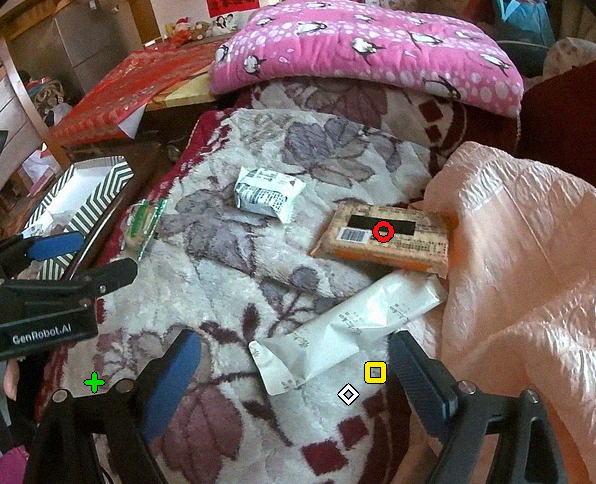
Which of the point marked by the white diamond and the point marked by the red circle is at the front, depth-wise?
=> The point marked by the white diamond, by the look of it.
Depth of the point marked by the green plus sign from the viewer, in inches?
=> 6.5 inches.
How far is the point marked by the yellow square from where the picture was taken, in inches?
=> 6.9 inches from the camera.
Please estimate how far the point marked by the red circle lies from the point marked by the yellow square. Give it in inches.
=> Approximately 4.5 inches.
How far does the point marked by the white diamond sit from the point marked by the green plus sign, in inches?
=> About 9.5 inches.
